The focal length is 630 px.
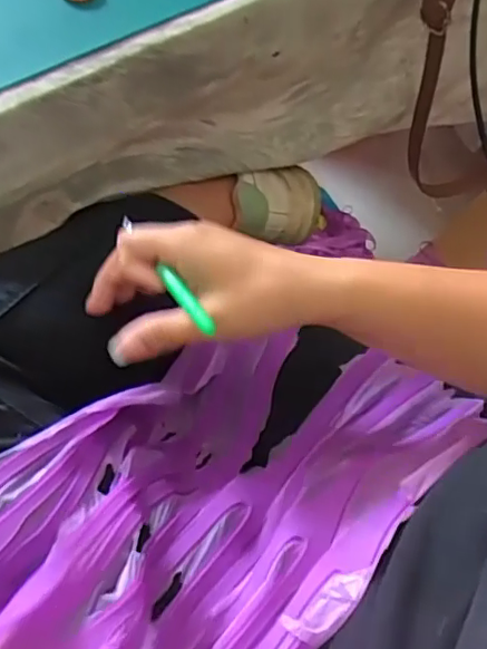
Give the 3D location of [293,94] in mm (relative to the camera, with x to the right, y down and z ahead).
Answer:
(48, -220, 599)

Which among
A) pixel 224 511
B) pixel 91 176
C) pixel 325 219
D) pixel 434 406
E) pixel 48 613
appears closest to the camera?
pixel 48 613

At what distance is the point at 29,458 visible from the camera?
329 mm

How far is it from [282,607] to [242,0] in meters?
0.397

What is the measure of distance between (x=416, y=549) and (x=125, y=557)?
0.145 meters

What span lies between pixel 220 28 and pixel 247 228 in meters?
0.203

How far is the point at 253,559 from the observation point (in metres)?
0.378

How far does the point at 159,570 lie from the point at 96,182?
13.04 inches

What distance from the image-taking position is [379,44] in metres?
0.605

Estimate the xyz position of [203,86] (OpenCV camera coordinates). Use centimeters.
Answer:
(-3.2, -18.8, 49.4)

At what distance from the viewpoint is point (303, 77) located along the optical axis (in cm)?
58.8

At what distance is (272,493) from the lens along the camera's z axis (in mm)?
413

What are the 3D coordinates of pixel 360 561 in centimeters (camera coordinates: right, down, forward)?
(6.3, 12.7, 34.0)

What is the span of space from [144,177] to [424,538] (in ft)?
1.248

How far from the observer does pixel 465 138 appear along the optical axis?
1111 mm

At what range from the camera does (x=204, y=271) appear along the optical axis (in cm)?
35.7

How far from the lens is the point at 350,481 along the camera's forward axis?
0.388 meters

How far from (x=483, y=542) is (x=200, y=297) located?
0.191 metres

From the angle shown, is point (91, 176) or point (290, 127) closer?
point (91, 176)

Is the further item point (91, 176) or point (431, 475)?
point (91, 176)

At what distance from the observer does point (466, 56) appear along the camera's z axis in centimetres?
65.7

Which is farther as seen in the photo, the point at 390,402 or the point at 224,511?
the point at 390,402

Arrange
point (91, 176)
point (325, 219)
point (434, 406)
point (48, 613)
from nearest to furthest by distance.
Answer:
point (48, 613) → point (434, 406) → point (91, 176) → point (325, 219)
